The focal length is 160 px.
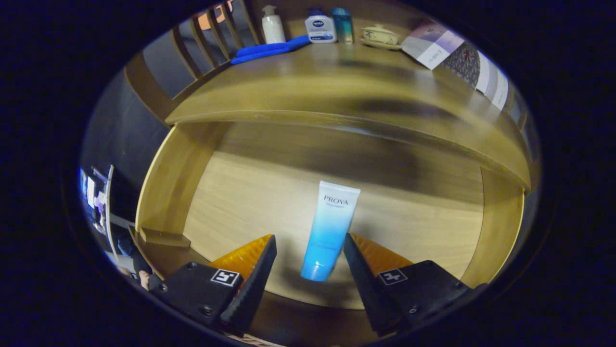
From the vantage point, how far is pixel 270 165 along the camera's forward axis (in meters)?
0.213

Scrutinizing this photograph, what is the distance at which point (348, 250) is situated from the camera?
124 mm

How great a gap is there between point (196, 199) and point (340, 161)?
0.243m

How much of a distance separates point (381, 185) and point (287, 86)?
0.543 feet

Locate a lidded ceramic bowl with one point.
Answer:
(380, 36)

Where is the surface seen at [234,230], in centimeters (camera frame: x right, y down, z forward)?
(-10.6, 8.6, 18.0)

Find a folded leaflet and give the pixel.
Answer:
(430,46)

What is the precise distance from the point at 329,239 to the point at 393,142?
179 mm

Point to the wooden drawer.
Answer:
(173, 188)

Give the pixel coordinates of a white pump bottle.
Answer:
(272, 24)

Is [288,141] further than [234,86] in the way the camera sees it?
Yes

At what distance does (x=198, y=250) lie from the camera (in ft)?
0.554

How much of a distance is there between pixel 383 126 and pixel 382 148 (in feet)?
0.451

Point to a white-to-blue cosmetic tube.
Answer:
[331,229]

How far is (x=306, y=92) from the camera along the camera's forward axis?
0.100 meters

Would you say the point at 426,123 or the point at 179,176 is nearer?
the point at 426,123

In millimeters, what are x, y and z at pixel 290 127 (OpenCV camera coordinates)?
(-35, -88, 237)

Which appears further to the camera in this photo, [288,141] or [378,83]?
[288,141]

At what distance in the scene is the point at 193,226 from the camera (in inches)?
7.34

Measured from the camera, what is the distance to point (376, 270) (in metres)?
0.073

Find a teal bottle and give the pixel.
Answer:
(343, 24)

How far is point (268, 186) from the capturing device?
201mm

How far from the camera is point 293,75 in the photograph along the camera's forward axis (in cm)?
11.9
